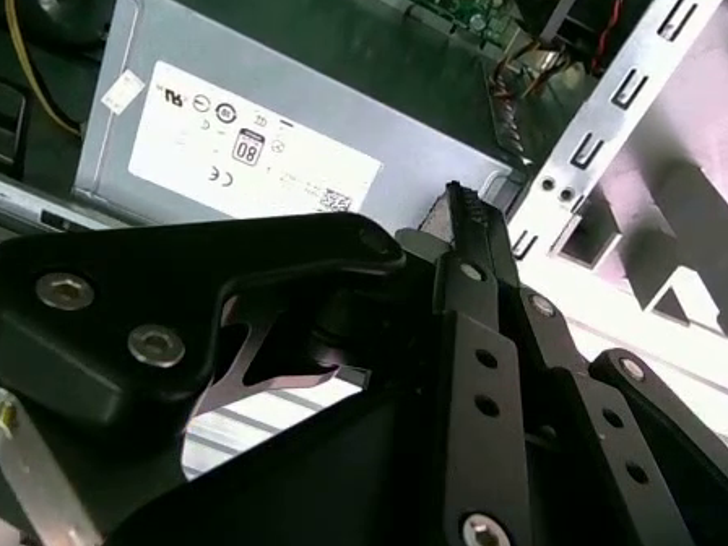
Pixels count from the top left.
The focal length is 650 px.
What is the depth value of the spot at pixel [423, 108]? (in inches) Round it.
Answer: It's about 9 in away.
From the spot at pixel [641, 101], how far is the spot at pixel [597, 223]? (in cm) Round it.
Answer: The distance is about 19 cm.
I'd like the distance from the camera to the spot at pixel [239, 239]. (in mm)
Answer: It's roughly 101 mm from the lens.
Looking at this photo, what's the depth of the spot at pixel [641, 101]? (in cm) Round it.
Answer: It's roughly 18 cm from the lens.
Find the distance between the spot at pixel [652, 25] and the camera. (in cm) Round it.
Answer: It's about 17 cm away.
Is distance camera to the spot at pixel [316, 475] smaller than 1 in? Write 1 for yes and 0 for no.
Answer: 0
